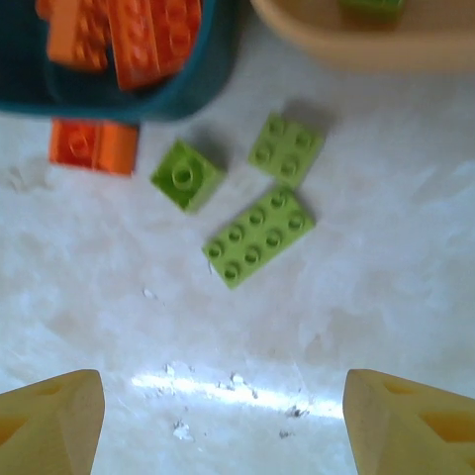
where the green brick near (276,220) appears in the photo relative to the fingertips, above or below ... above
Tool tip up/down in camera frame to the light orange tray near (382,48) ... up
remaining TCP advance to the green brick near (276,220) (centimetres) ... 13.8
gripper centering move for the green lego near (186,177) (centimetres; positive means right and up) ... [-2.0, +0.5]
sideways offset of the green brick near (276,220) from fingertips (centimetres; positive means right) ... +3.2
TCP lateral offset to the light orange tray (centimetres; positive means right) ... +6.4
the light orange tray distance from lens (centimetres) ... 15.4
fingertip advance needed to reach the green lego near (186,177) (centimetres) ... 15.9
